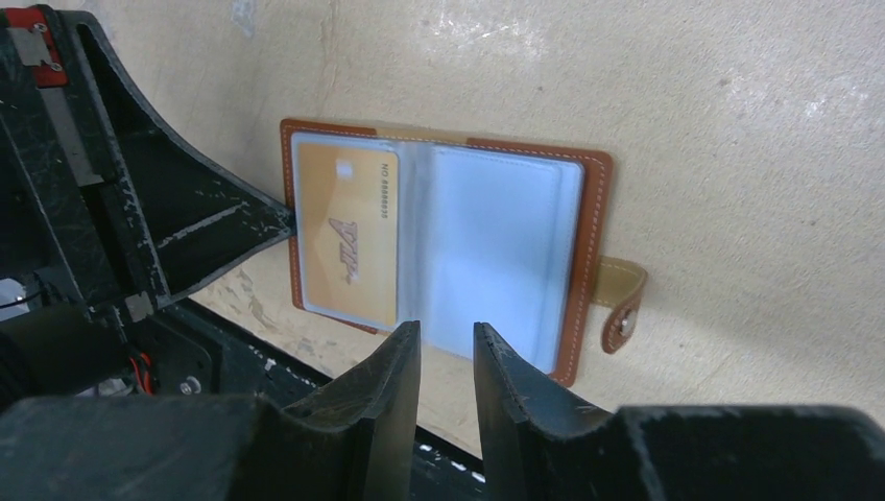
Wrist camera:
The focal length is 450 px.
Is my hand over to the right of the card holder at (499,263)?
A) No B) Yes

A

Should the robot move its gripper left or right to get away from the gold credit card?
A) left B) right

B

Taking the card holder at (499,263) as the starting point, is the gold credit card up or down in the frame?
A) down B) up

B

